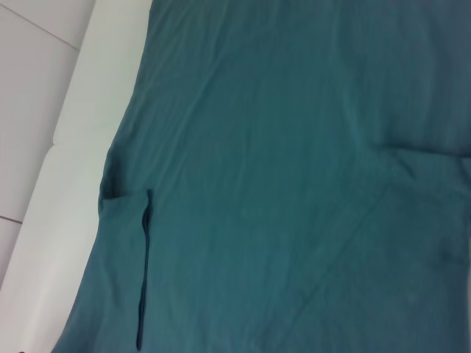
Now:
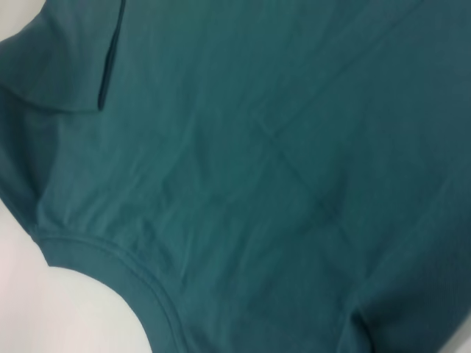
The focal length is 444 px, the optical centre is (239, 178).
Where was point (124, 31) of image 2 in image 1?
[150, 278]
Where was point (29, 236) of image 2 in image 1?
out of view
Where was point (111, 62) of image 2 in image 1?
[143, 305]
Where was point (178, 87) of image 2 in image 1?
[196, 322]
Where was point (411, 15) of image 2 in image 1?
[341, 256]
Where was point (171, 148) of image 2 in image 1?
out of view
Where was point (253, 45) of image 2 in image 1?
[244, 283]
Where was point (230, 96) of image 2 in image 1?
[235, 327]
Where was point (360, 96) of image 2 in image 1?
[324, 320]
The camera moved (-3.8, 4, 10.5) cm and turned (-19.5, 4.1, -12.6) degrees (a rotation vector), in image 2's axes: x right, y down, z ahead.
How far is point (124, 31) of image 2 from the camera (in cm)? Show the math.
In image 1: (150, 278)
Lens distortion: small
With the camera's turn undone = (150, 278) rotated by (19.5, -4.1, 12.6) degrees = (114, 101)
Disparity in y = 101 − 31 = 70 px
Pixels from centre = 101 − 178 = -77 px
Depth = (focal length × move down − pixels from centre × move ahead) ÷ disparity = (444 × 4 − (-77) × 10.5) ÷ 70 = (1776 − (-808.5)) ÷ 70 = 2584.5 ÷ 70 = 36.9 cm
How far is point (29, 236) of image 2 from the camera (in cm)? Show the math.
In image 1: out of view, so can't triangulate
Estimated depth ≈ 38.8 cm
